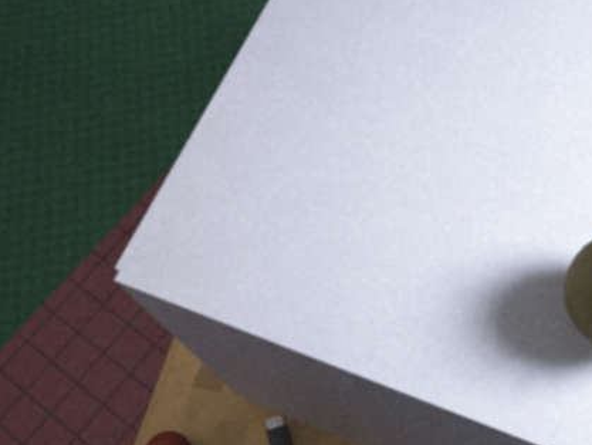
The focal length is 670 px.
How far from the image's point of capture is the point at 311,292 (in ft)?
1.136

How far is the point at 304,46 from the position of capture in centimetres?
41.8

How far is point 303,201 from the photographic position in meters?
0.371

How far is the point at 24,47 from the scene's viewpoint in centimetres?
172.6

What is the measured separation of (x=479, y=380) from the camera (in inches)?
12.36

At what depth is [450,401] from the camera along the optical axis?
31.1 cm

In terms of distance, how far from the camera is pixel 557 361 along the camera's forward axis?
12.30 inches

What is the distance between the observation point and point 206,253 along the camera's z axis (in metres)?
0.364
